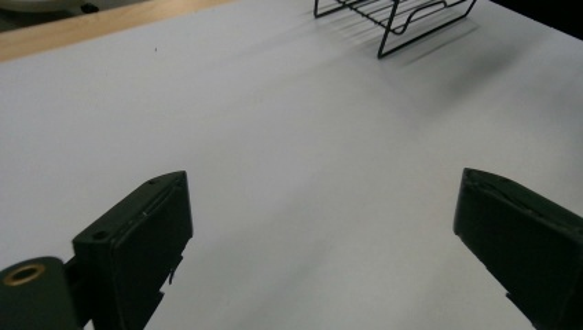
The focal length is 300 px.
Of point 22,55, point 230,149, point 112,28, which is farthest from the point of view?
point 112,28

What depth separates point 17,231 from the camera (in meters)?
0.183

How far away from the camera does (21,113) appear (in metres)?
0.241

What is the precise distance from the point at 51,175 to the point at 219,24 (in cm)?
23.8

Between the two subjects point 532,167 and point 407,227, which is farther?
point 532,167

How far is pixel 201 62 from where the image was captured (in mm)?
301

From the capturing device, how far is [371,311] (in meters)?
0.172

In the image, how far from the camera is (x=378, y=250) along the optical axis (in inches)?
7.65

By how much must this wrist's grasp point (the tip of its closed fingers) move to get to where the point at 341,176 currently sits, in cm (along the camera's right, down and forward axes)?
(2.8, 0.1, 11.6)

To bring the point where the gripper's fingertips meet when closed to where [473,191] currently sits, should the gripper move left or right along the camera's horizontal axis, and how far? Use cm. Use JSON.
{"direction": "right", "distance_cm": 4.1}

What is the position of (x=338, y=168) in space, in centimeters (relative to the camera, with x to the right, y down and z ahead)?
(3.7, 0.2, 23.3)

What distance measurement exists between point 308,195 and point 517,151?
195 millimetres

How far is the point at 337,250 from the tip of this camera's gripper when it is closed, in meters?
0.094

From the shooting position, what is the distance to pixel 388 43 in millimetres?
356

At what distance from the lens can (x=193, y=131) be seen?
0.802ft

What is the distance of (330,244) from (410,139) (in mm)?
125

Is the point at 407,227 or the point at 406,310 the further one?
the point at 407,227

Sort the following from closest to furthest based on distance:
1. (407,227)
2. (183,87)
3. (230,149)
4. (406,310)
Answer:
(406,310) < (407,227) < (230,149) < (183,87)

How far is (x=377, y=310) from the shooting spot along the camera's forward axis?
172 mm

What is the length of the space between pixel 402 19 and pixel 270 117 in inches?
10.25

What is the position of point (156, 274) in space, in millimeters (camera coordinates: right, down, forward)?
(-34, 27, 73)

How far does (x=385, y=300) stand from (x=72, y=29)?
428 millimetres

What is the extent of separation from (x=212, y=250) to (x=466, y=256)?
0.546ft

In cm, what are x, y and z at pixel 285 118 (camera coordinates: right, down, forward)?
(-0.6, -4.1, 26.2)

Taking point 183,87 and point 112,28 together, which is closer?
point 183,87

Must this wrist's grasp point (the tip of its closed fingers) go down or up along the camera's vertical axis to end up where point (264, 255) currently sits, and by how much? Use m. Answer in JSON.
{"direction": "down", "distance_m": 0.049}

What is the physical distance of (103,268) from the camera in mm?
59
